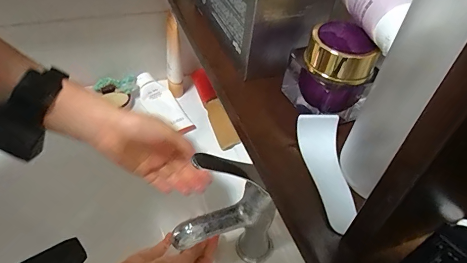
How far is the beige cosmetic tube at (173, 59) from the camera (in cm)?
66.0
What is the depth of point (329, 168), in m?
0.24
